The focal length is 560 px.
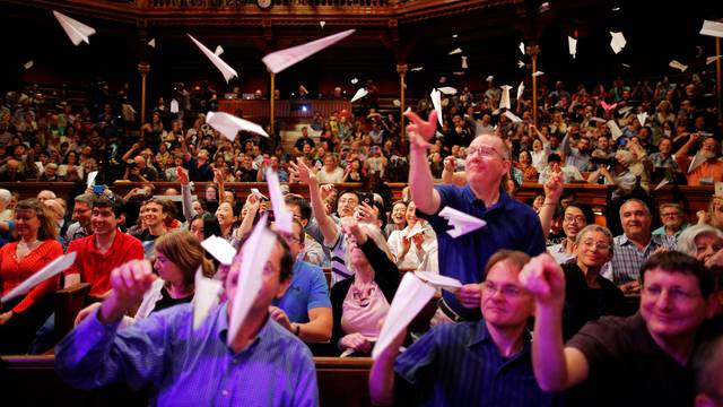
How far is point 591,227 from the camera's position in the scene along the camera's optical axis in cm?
280

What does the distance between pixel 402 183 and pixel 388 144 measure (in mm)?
2525

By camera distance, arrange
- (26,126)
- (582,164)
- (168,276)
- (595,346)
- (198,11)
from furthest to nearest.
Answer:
(198,11)
(26,126)
(582,164)
(168,276)
(595,346)

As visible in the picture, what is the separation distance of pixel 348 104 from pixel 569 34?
513cm

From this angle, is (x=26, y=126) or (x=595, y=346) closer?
(x=595, y=346)

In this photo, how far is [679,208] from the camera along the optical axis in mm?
4164

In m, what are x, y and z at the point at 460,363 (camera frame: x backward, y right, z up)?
(-1.54, 0.27, -0.44)

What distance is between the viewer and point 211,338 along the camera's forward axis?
151 cm

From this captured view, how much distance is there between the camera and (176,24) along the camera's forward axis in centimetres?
1209

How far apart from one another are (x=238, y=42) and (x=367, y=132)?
3948 mm

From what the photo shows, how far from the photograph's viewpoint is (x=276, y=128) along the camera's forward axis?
11992 millimetres

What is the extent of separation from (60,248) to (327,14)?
9745mm

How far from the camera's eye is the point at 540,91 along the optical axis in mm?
11539

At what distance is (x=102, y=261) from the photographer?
10.6 ft

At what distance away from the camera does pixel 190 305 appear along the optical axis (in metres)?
1.61

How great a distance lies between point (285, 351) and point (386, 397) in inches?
11.6

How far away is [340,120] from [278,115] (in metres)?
2.29

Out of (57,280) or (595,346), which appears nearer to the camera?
(595,346)

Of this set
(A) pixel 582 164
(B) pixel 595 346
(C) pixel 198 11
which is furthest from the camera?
(C) pixel 198 11

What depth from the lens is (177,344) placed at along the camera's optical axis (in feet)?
5.00

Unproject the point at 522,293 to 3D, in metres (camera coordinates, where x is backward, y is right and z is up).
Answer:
(-1.52, 0.43, -0.24)

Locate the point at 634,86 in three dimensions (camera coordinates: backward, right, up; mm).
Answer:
(-11672, 5646, 2420)

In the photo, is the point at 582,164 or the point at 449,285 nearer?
the point at 449,285
